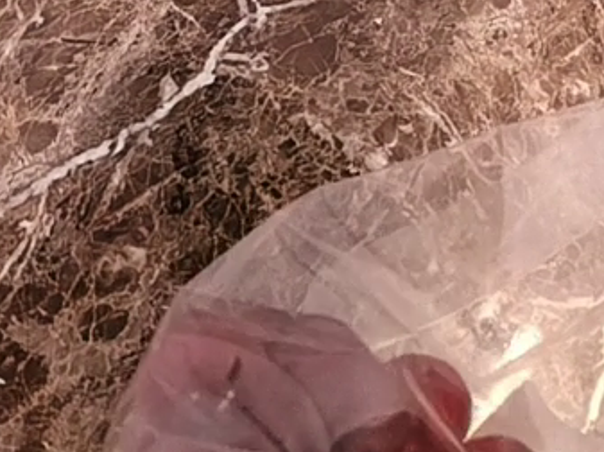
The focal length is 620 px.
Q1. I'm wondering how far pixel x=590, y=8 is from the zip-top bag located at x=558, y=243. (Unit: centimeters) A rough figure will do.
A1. 16 cm

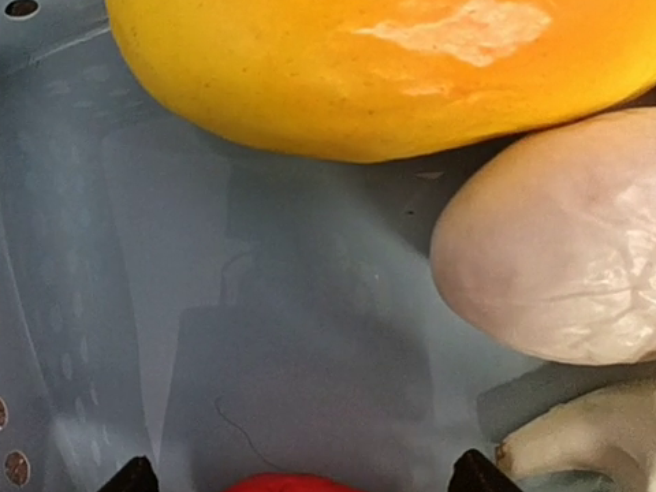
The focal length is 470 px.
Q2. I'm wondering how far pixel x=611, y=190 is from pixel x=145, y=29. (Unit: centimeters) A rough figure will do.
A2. 9 cm

